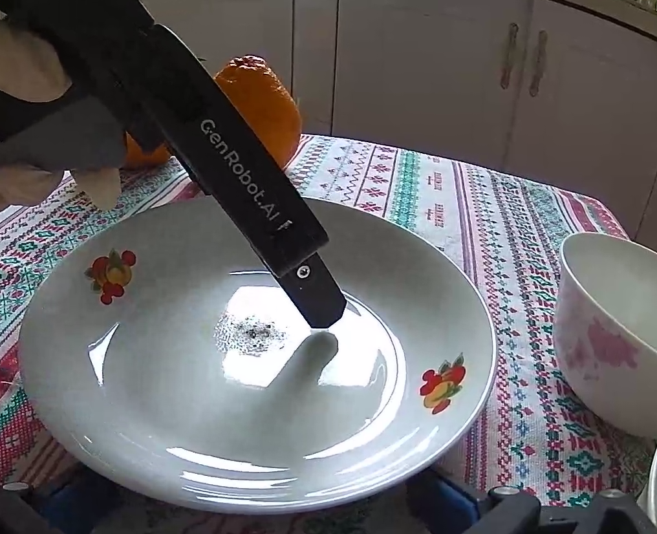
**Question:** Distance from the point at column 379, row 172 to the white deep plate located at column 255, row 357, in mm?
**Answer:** My estimate is 263mm.

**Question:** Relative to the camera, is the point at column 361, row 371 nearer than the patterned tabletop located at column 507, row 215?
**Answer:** yes

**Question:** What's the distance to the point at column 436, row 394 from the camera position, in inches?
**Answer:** 6.1in.

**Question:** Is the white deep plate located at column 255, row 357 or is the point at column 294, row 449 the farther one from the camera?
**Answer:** That's the white deep plate located at column 255, row 357.

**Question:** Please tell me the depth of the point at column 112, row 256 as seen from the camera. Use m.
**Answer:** Estimated at 0.206m.

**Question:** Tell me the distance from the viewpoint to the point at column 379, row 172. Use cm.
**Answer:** The camera is 40.3cm from the point at column 379, row 172.

